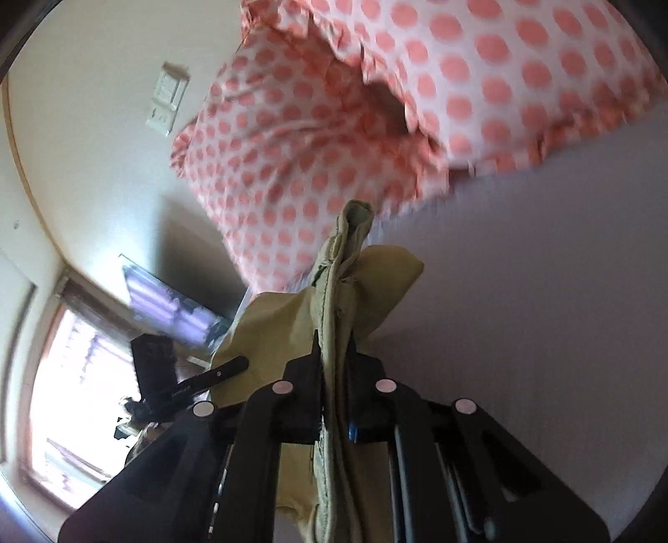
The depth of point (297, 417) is 7 cm.
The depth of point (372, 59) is 24 cm.
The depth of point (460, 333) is 17 cm.
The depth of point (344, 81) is 31 cm.
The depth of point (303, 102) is 32 cm.
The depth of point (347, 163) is 34 cm.
